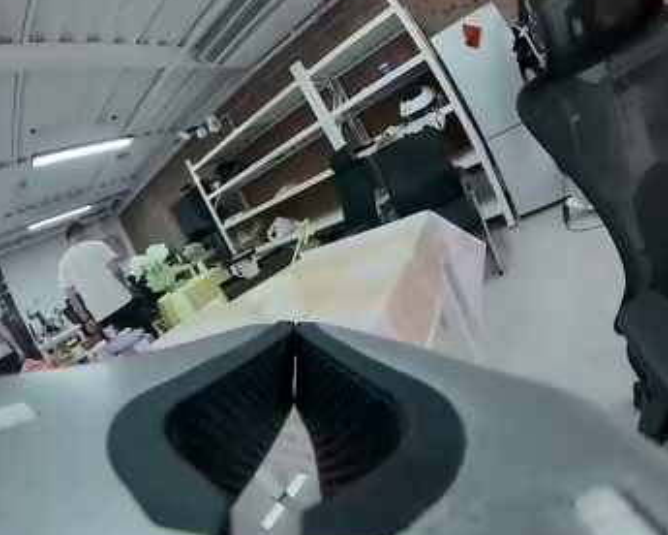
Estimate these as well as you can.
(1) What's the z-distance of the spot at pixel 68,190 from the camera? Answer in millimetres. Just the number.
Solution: 3669
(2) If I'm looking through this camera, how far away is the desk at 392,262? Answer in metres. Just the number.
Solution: 0.647
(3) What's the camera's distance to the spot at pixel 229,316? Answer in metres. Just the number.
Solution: 0.820
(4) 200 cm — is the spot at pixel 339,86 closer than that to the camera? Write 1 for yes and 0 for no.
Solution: 0
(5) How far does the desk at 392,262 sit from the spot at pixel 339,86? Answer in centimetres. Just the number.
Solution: 256.3
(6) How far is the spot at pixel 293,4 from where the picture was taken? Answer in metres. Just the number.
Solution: 1.885
